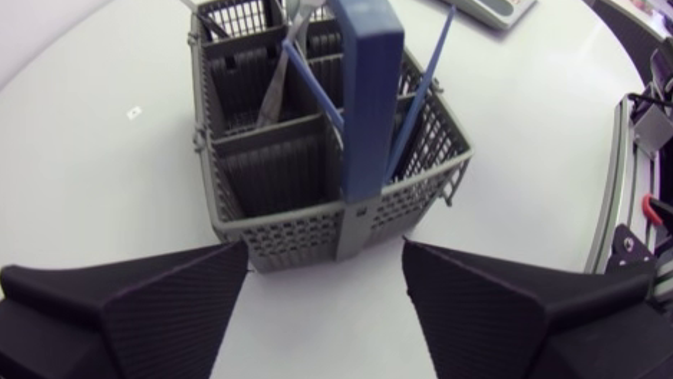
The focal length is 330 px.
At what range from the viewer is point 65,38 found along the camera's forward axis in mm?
413

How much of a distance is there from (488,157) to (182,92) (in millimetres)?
355

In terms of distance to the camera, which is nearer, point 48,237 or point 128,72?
point 48,237

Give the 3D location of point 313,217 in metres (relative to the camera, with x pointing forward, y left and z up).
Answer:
(0.180, 0.013, -0.016)

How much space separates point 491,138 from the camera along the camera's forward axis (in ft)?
1.09

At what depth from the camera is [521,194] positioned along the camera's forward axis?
30.0 centimetres

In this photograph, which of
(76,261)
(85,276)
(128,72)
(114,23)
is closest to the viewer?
(85,276)

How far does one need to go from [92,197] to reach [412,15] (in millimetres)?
495

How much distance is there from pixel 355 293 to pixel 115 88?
0.39 meters

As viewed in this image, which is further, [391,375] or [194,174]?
[194,174]

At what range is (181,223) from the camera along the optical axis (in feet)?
0.89

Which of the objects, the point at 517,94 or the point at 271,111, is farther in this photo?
the point at 517,94

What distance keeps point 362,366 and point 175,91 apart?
35.3 centimetres

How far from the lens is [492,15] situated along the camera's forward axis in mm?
413

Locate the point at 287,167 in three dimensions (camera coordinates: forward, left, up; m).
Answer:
(0.223, 0.034, 0.015)

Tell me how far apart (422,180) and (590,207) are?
0.27m

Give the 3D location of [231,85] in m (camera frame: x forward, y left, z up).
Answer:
(0.269, 0.093, 0.092)

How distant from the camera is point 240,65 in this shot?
256 mm

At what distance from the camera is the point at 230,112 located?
0.29 metres

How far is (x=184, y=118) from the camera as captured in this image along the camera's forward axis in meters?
0.33

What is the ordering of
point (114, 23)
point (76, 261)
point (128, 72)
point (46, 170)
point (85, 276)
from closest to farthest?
point (85, 276), point (76, 261), point (46, 170), point (128, 72), point (114, 23)

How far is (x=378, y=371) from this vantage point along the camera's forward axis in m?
0.22

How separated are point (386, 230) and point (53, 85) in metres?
0.54
